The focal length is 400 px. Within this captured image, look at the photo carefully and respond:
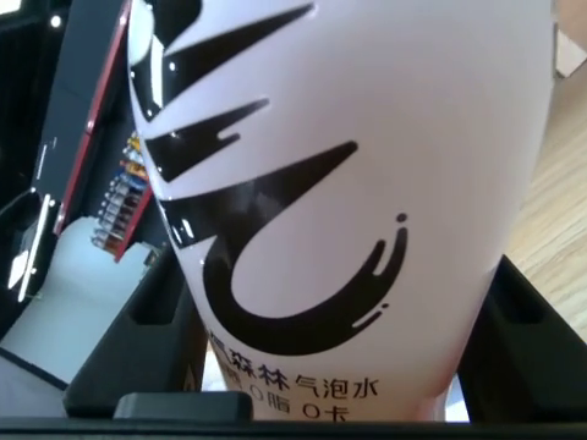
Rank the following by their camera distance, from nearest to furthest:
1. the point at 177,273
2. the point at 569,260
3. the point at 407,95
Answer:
1. the point at 407,95
2. the point at 177,273
3. the point at 569,260

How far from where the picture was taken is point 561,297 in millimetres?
223

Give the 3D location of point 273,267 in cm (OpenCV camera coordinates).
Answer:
(-0.3, 0.7, 6.3)

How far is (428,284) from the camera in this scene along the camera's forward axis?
6.5 cm

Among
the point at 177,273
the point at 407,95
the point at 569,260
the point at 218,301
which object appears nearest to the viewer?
the point at 407,95

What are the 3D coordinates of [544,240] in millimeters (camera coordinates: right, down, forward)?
(158, 13, 249)

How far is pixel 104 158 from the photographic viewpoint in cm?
204.1

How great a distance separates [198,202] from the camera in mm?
62

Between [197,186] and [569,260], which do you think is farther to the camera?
[569,260]

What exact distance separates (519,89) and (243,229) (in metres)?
0.043

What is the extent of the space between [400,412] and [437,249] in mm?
39

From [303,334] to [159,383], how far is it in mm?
26

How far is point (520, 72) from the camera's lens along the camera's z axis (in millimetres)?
53

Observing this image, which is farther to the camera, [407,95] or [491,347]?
[491,347]

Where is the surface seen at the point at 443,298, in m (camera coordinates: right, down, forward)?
(0.025, 0.013, 0.068)

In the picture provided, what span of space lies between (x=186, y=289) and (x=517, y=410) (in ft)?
0.227

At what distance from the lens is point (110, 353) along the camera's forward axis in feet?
0.240

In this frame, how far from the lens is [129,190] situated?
2079 millimetres

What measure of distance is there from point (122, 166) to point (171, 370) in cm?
217.0

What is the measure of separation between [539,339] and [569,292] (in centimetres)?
17.8

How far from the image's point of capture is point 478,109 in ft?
0.174

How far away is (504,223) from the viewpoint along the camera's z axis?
65mm
